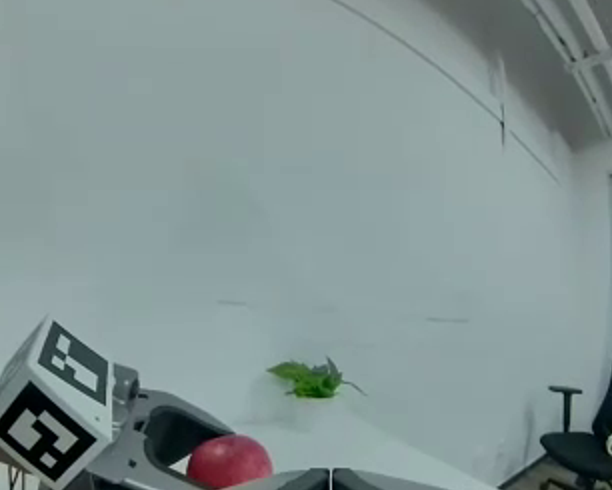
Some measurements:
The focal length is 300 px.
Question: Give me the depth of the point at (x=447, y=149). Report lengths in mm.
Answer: 1196

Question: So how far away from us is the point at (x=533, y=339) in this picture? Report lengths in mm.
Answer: 1453

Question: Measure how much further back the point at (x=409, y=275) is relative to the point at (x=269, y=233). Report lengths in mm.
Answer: 204

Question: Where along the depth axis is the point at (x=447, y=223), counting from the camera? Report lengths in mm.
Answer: 1146

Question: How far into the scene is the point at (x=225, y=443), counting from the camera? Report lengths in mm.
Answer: 221

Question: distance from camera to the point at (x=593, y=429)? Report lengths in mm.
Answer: 1132

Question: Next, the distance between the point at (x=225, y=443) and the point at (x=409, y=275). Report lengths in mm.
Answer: 909

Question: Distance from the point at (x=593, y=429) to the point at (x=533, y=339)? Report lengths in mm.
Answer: 736

